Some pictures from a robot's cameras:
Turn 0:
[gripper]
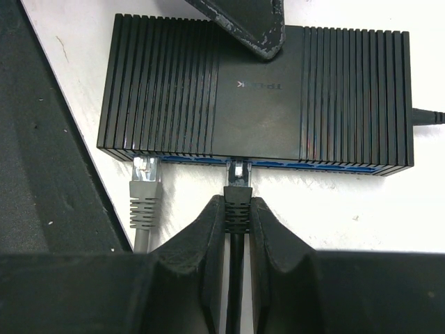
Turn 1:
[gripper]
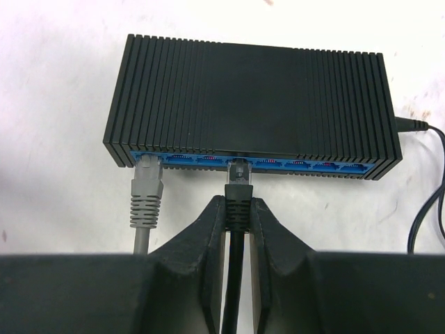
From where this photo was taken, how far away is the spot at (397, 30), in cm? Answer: Measured from the camera, the spot at (397, 30) is 18.6 cm away.
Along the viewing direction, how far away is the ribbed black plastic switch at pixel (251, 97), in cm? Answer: From the lens, the ribbed black plastic switch at pixel (251, 97) is about 14.8 cm away.
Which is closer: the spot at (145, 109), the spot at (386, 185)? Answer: Looking at the spot at (145, 109) and the spot at (386, 185), the camera sits closer to the spot at (145, 109).
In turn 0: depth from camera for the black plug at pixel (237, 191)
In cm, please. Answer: The camera is separated from the black plug at pixel (237, 191) by 14.0 cm.
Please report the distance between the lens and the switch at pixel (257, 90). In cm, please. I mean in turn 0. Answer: From the lens, the switch at pixel (257, 90) is about 13.6 cm away.
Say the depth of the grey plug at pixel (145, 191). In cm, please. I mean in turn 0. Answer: The distance from the camera to the grey plug at pixel (145, 191) comes out to 14.2 cm.
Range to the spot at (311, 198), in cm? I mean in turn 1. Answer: From where the picture was taken, the spot at (311, 198) is about 18.1 cm away.
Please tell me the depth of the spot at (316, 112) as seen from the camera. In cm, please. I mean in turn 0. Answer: The distance from the camera to the spot at (316, 112) is 13.2 cm.
